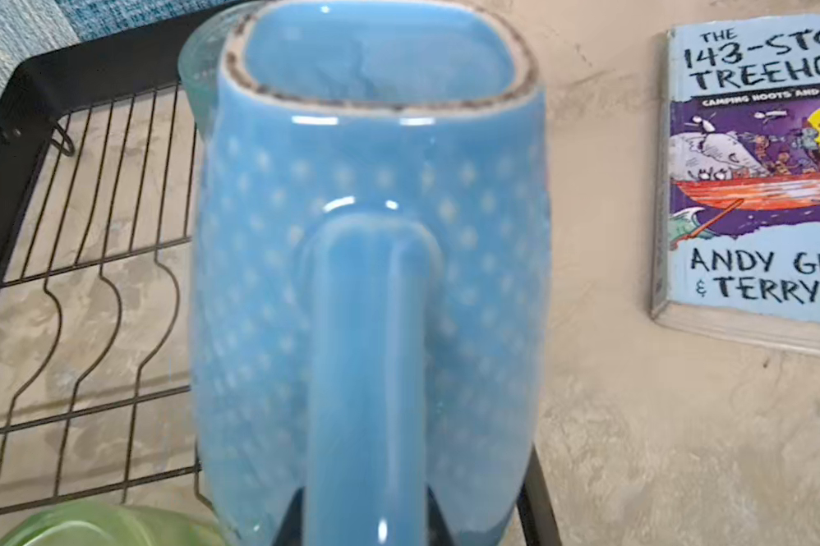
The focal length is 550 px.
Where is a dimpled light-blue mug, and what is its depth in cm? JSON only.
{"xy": [372, 232], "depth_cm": 8.2}
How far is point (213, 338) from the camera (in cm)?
10.3
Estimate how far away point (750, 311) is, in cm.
24.6
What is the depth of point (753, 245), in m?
0.264
